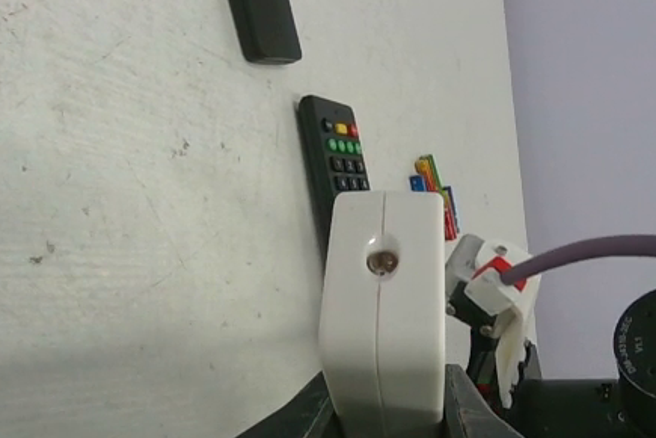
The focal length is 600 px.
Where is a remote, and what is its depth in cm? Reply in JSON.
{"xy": [383, 330], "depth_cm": 9.5}
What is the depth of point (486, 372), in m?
0.293
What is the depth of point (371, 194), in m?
0.104
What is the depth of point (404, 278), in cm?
9.8
